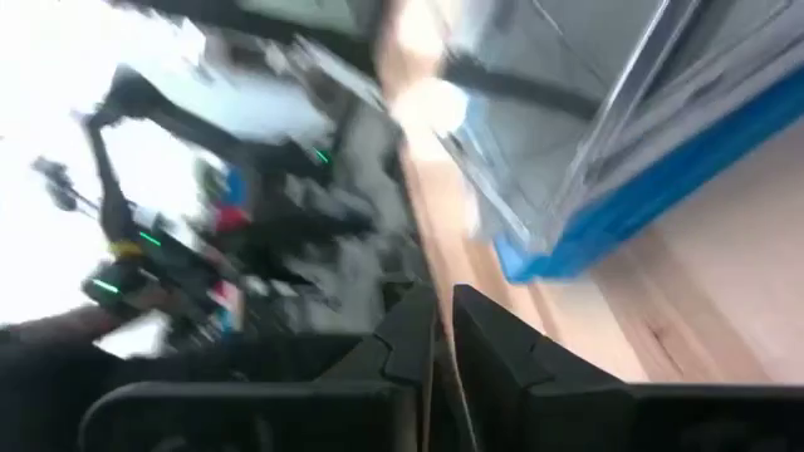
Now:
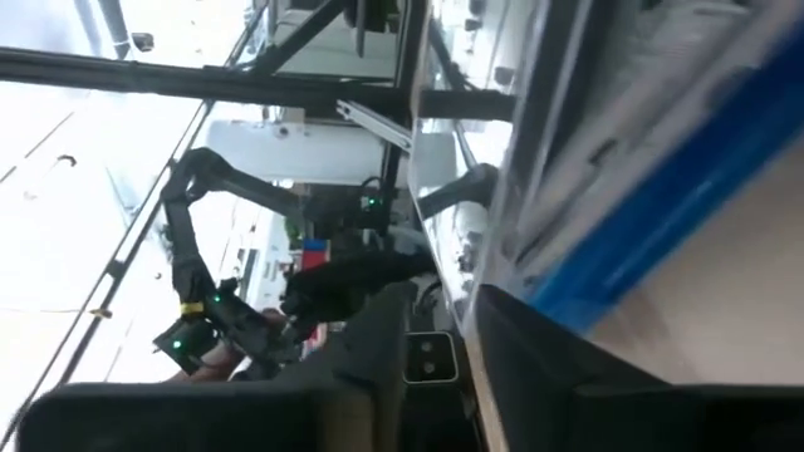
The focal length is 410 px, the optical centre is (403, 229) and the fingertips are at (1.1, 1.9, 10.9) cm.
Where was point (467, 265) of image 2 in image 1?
[510, 199]
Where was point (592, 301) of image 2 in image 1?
[610, 235]
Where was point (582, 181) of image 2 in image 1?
[671, 115]
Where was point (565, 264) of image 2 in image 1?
[619, 191]
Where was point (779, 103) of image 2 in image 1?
out of view
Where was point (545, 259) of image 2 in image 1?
[609, 184]
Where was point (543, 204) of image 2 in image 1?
[628, 133]
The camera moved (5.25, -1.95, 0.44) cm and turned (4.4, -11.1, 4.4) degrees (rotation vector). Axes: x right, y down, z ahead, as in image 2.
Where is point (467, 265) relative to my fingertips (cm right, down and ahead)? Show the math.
Same point in image 1: (510, 199)
Lens distortion: small
With the camera's turn undone = (510, 199) rotated by (-4.4, 11.1, -4.4) degrees = (598, 218)
Shift in x = 598 − 467 = 131 px
Pixels from centre = 598 − 403 = 195 px
Depth = (focal length × move right − pixels from centre × move ahead) / shift = (410 × 5.25 − 195 × 0.44) / 131 = (2152.5 − 85.8) / 131 = 2066.7 / 131 = 15.8 cm
Right of the camera = (x − centre x) × depth / focal length = (467 − 403) × 15.8 / 410 = 2.5 cm
Down from the camera = (y − centre y) × depth / focal length = (265 − 229) × 15.8 / 410 = 1.4 cm
Offset = (right, down, depth) − fingertips = (2.5, 1.4, 15.8) − (1.1, 1.9, 10.9) = (1.4, -0.5, 4.9) cm
Between the fingers? no
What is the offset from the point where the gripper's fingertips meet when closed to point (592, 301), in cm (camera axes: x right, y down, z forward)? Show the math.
Same point in image 1: (610, 235)
Lens distortion: small
With the camera's turn undone = (610, 235) rotated by (-4.4, 11.1, -4.4) degrees = (724, 248)
Shift in x = 724 − 592 = 132 px
Pixels from centre = 724 − 403 = 321 px
Depth = (focal length × move right − pixels from centre × move ahead) / shift = (410 × 5.25 − 321 × 0.44) / 132 = (2152.5 − 141.24) / 132 = 2011.26 / 132 = 15.2 cm
Right of the camera = (x − centre x) × depth / focal length = (592 − 403) × 15.2 / 410 = 7.0 cm
Down from the camera = (y − centre y) × depth / focal length = (301 − 229) × 15.2 / 410 = 2.7 cm
Offset = (right, down, depth) − fingertips = (7.0, 2.7, 15.2) − (1.1, 1.9, 10.9) = (5.9, 0.8, 4.3) cm
Between the fingers? no
